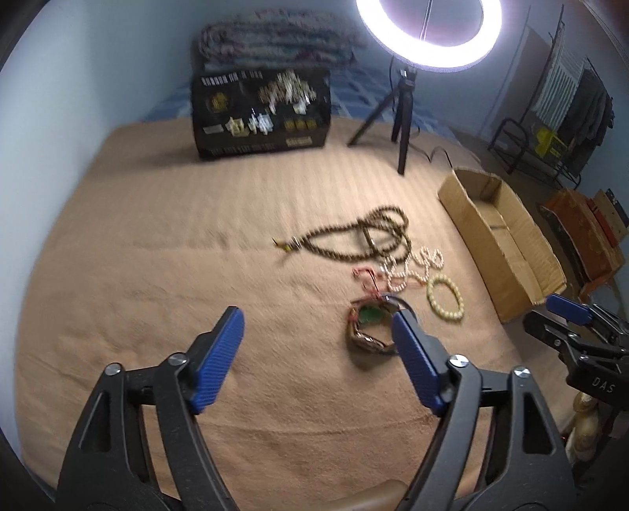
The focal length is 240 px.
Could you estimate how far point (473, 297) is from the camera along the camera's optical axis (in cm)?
27.6

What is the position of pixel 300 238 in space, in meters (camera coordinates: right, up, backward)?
(-0.018, 0.012, -0.296)

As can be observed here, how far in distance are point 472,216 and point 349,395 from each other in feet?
0.95

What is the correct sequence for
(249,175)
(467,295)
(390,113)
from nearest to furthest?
(467,295) → (249,175) → (390,113)

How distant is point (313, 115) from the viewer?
376 millimetres

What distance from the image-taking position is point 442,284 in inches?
11.10

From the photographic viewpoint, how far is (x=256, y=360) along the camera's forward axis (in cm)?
20.4

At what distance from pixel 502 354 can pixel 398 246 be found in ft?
0.71

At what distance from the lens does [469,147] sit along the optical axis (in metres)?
1.46

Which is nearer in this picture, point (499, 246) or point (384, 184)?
point (499, 246)

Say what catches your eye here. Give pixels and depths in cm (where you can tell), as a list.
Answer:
- lit ring light (429, 35)
- black metal clothes rack (525, 145)
- folded floral quilt (274, 35)
- tan blanket (164, 243): 26.3 cm

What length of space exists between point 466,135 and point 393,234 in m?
1.99

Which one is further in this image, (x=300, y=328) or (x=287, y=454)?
(x=300, y=328)

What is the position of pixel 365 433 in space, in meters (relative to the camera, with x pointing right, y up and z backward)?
(0.047, -0.171, -0.172)

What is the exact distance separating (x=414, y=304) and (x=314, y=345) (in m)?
0.13

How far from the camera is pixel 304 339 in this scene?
223mm

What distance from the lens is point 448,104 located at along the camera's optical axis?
1487 mm

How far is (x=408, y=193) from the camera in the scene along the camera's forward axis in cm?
38.9
